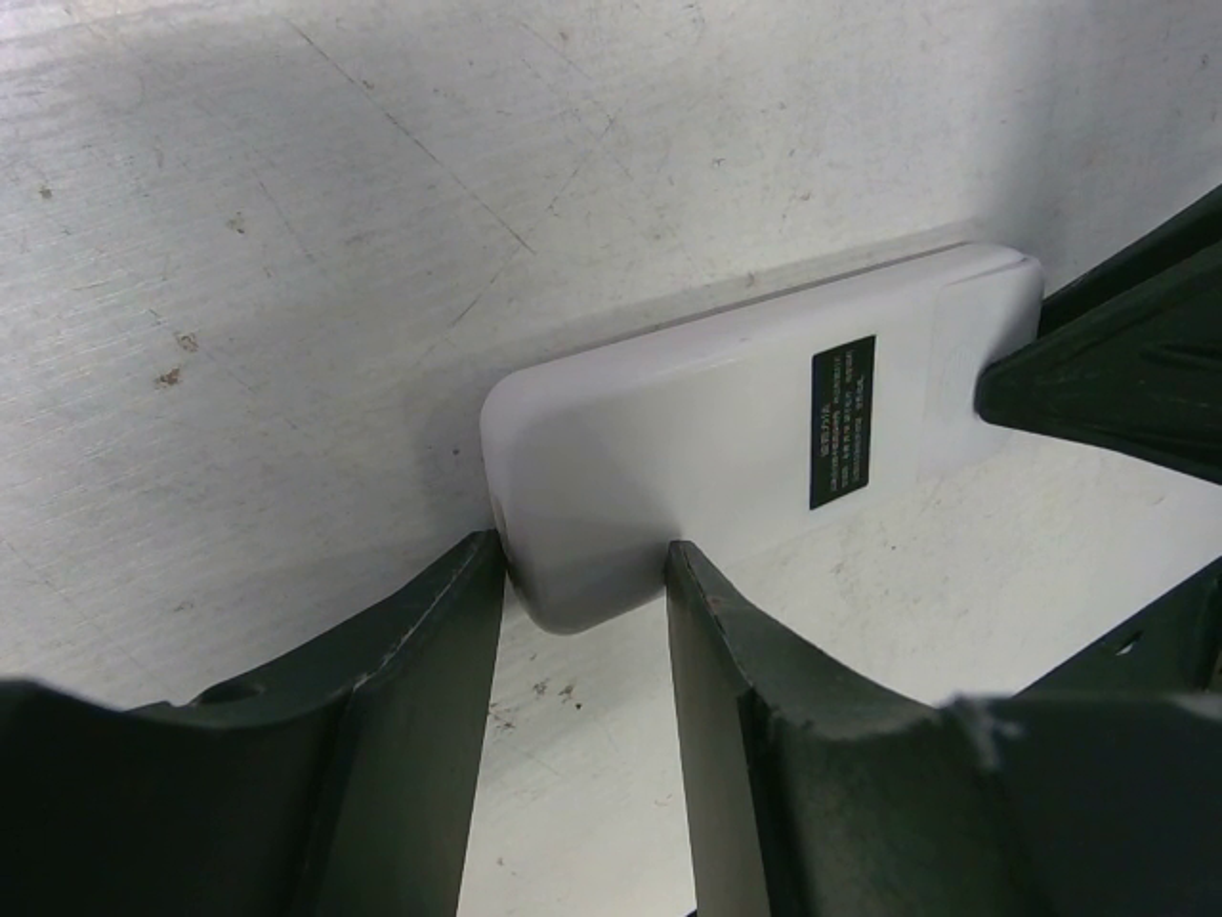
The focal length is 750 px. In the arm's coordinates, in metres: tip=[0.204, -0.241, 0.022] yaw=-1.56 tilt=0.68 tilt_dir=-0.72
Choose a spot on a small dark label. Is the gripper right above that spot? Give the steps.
Small dark label: pixel (842, 371)
Spot straight below the gripper: (581, 553)
Error right in the picture ≈ 0.054 m
Error up in the picture ≈ 0.033 m
Picture right, in the arm's axes = (cos(yaw), sin(yaw)) = (cos(-1.56), sin(-1.56)) = (0.011, -1.000)
Picture up, in the arm's axes = (-sin(yaw), cos(yaw)) = (1.000, 0.011)
Move = error right × picture right + error up × picture up = 0.054 × (0.011, -1.000) + 0.033 × (1.000, 0.011) = (0.034, -0.054) m
Goal = tip + move = (0.204, -0.241) + (0.034, -0.054) = (0.238, -0.295) m
Distance to move = √(0.034² + (-0.054)²) = 0.064 m
Lined up (within 0.02 m)? 0.064 ≥ 0.02, so no
